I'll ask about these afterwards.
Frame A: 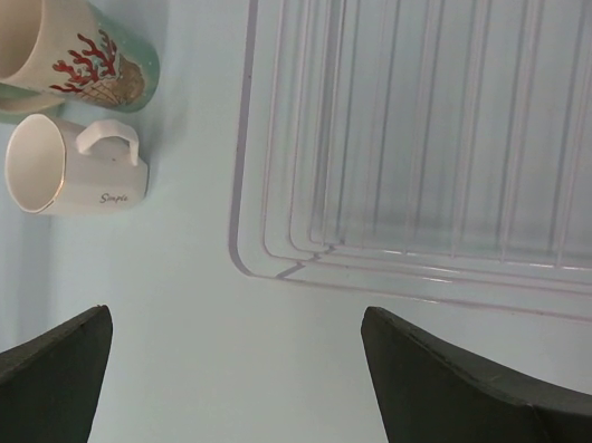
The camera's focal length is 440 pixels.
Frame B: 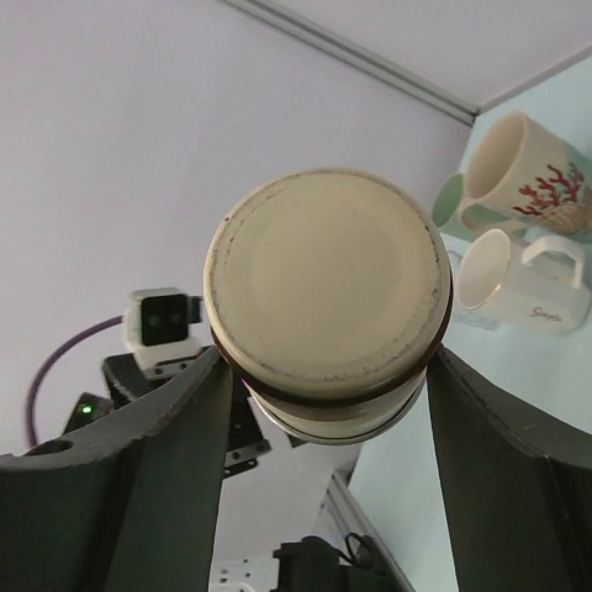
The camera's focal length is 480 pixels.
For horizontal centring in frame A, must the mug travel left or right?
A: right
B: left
A: right

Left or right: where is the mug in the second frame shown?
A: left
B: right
B: right

